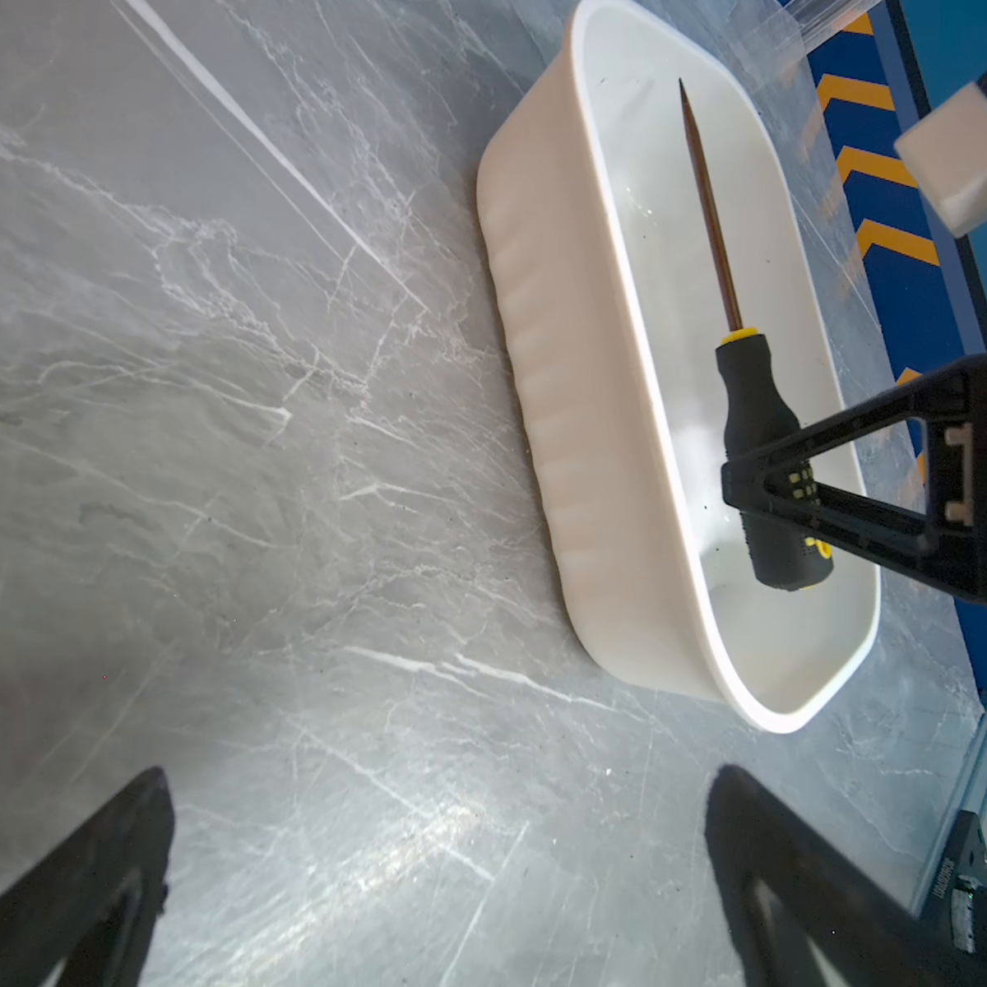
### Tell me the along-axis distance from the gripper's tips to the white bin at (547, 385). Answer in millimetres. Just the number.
132

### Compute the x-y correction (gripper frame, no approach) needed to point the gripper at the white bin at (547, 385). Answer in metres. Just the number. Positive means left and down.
-0.033, -0.028

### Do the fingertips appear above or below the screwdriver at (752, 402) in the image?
Below

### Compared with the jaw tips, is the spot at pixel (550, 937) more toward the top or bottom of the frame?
Bottom

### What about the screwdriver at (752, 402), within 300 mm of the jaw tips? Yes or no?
Yes

